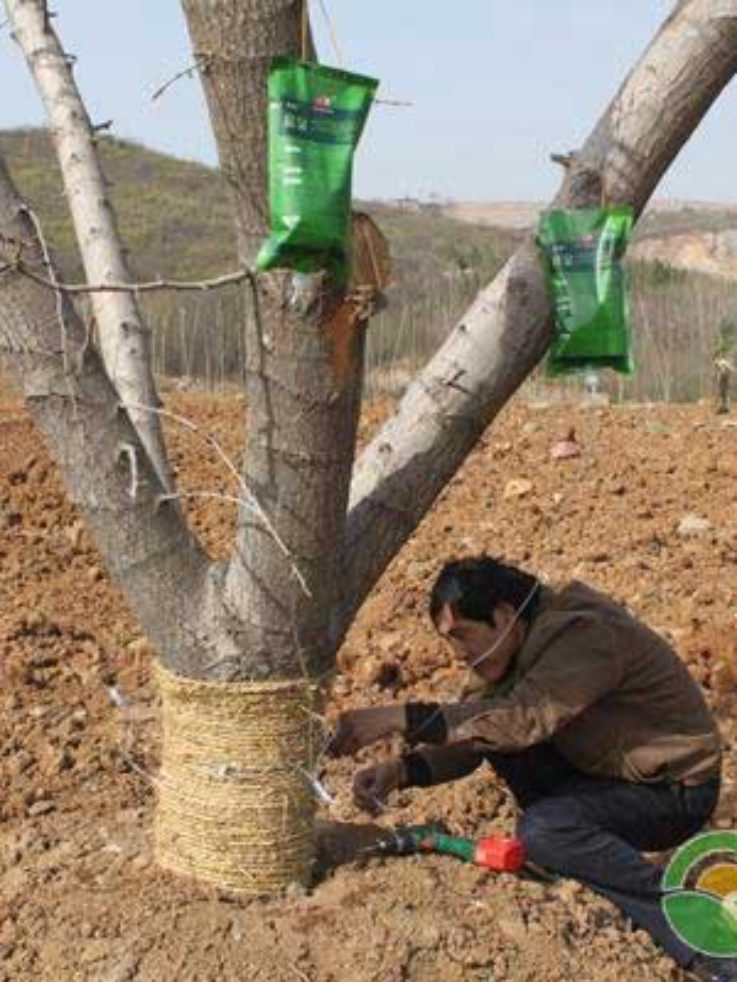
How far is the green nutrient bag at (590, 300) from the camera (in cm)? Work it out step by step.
Edge pixels: (586, 207), (588, 371)
Physical span ≈ 27.3 cm
Span in pixels = sqrt((588 - 586)^2 + (371 - 207)^2) = 164 px
Focal length ≈ 1470 px
Distance = focal length * physical span / span in pixels = 1470 * 27.3 / 164 = 244.7 cm
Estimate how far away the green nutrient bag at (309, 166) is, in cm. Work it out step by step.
Edge pixels: (324, 65), (304, 273)
Physical span ≈ 28.7 cm
Span in pixels = sqrt((324 - 304)^2 + (273 - 65)^2) = 209 px
Distance = focal length * physical span / span in pixels = 1470 * 28.7 / 209 = 201.9 cm
